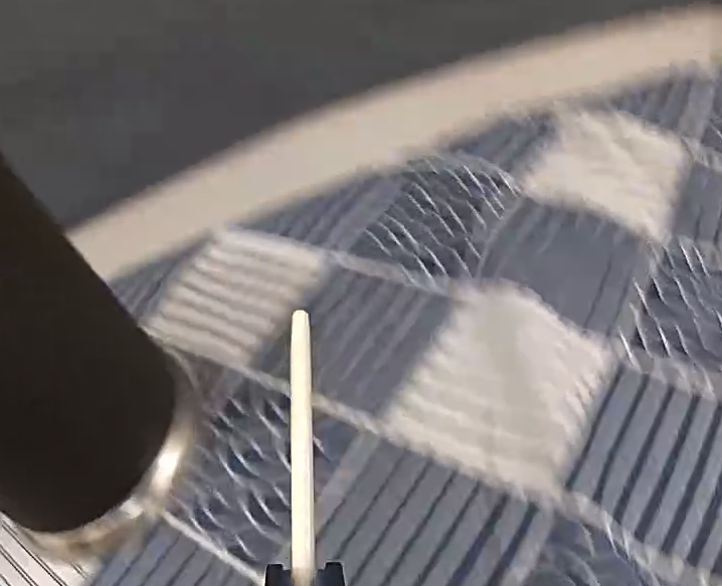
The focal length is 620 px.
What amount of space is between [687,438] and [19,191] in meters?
0.249

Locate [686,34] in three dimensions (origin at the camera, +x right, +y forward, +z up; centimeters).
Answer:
(24.3, 39.0, 20.5)

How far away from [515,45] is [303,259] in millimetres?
215

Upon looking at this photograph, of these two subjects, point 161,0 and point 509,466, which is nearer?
point 509,466

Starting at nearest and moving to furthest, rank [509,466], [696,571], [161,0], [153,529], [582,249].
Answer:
[696,571] → [509,466] → [153,529] → [582,249] → [161,0]

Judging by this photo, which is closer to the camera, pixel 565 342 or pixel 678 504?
pixel 678 504

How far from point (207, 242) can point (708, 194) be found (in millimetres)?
271

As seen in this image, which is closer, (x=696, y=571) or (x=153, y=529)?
(x=696, y=571)

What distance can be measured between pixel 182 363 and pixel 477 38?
27.4cm

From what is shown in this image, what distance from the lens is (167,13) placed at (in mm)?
318

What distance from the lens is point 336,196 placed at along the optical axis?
0.343 meters

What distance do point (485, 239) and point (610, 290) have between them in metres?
0.065

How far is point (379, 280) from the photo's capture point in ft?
0.956

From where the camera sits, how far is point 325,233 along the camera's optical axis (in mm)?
325

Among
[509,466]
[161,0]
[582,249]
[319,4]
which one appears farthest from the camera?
[319,4]

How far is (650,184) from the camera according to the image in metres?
0.285

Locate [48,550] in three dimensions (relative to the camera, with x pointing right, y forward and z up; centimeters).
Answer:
(-14.1, 23.6, -11.2)

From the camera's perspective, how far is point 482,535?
0.649 ft

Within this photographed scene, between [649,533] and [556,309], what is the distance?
4.00 inches

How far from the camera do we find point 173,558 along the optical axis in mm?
220

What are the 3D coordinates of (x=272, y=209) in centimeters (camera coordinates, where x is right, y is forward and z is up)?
(-5.0, 35.3, 4.9)

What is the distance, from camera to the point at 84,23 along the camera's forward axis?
0.306 metres

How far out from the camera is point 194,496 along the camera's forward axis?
0.783 feet
